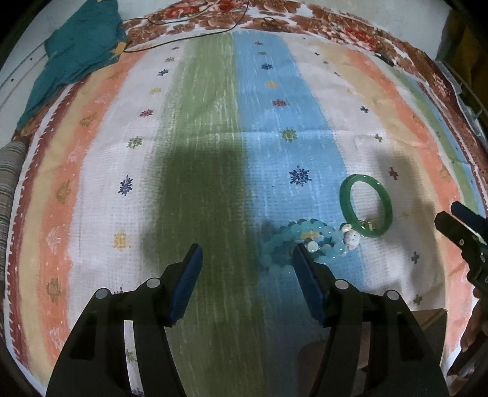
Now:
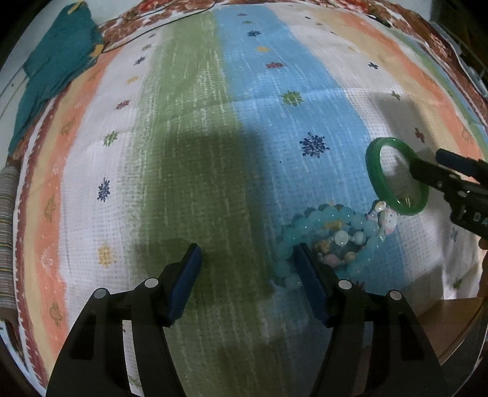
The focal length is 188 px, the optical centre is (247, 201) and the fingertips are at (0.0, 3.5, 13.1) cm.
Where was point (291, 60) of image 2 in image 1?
[294, 99]
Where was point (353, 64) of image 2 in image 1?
[346, 107]
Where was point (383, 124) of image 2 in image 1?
[360, 163]
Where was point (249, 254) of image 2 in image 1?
[242, 249]
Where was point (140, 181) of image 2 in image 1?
[161, 184]
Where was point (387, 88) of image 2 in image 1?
[372, 131]
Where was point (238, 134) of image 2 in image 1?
[243, 160]
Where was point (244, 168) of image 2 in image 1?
[245, 187]
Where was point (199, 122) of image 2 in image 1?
[213, 144]
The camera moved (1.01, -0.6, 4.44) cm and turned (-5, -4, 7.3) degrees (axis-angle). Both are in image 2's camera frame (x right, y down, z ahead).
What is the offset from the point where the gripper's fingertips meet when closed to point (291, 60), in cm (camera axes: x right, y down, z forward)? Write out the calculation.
Same point in image 1: (294, 99)
Lens distortion: too large to triangulate
Estimated depth ≈ 17.4 cm
Right of the camera ≈ 5.3 cm
Down from the camera ≈ -16.9 cm
From the fingertips = (right, down, depth) - fingertips = (5.3, -16.9, 17.4) - (0.0, 3.5, 13.1) = (5.3, -20.4, 4.3) cm
Between the fingers? no
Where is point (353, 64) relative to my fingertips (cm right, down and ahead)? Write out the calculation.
Same point in image 1: (346, 107)
Lens distortion: too large to triangulate
Estimated depth ≈ 16.8 cm
Right of the camera ≈ 14.0 cm
Down from the camera ≈ -18.1 cm
From the fingertips = (right, down, depth) - fingertips = (14.0, -18.1, 16.8) - (0.0, 3.5, 13.1) = (14.0, -21.6, 3.7) cm
Between the fingers? no
